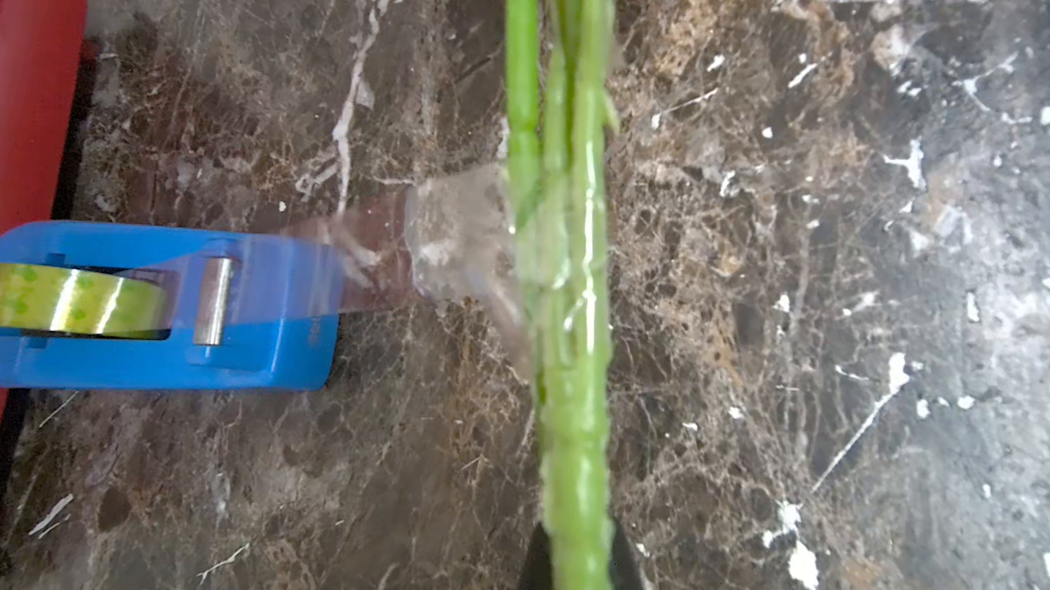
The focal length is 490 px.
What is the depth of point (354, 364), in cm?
18.4
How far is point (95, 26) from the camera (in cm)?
26.2
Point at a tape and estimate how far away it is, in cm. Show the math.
Location: (37, 298)
Opposite edges: (68, 332), (74, 269)
Span in the image = sqrt((74 - 68)^2 + (332 - 269)^2) = 63 px
Actual span: about 1.9 cm
Depth = focal length * actual span / span in the image = 490 * 1.9 / 63 = 14.8 cm
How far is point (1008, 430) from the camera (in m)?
0.129
